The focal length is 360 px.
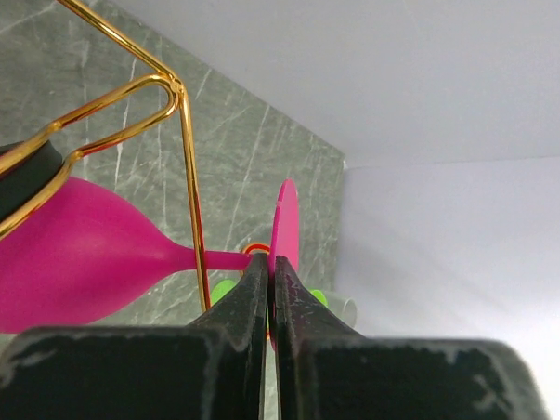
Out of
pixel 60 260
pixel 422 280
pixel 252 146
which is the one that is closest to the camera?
pixel 60 260

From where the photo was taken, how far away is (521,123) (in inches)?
24.01

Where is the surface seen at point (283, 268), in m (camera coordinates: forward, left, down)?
(0.131, -0.001, 0.021)

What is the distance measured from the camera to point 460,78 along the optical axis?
506 millimetres

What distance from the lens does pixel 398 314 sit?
0.840 m

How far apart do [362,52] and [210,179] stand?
0.923 ft

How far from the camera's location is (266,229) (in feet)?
2.209

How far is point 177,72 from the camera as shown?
0.509m

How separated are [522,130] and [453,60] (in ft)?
0.872

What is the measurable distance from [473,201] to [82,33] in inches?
30.44

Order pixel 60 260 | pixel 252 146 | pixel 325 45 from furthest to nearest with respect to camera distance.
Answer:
pixel 252 146 > pixel 325 45 > pixel 60 260

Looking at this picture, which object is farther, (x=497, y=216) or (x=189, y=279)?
(x=497, y=216)

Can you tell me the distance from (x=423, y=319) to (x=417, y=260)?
131 mm

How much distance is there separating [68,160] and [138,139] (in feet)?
1.083

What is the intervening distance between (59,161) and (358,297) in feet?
2.771

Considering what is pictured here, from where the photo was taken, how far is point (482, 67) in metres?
0.474

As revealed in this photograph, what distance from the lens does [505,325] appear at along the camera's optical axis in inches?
28.36

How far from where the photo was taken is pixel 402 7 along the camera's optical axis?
387 millimetres

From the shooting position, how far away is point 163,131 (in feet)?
1.608

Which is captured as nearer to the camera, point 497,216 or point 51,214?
point 51,214

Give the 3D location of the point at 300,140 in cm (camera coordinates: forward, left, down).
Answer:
(76.8, -4.3, -14.5)

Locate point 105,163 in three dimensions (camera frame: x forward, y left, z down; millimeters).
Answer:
(424, 205, -55)

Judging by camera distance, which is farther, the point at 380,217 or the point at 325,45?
the point at 380,217
